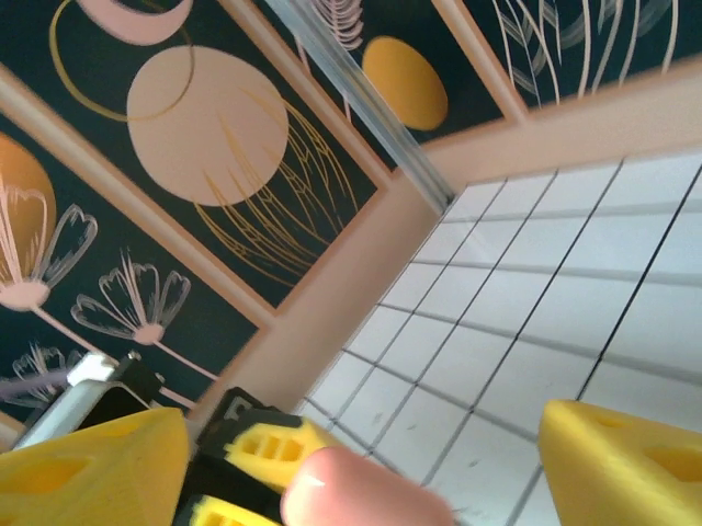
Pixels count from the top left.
### Is it point 43,79 or the pink case at 369,495 that's closer to the camera?
pink case at 369,495

### Can you estimate how far point 207,224 is from point 649,253 (cm)?
60.6

### Camera-to-point 72,271 range (cm)?
61.6

### What's the camera-distance offset of point 247,157 beyond point 392,426 (cm)?
19.2

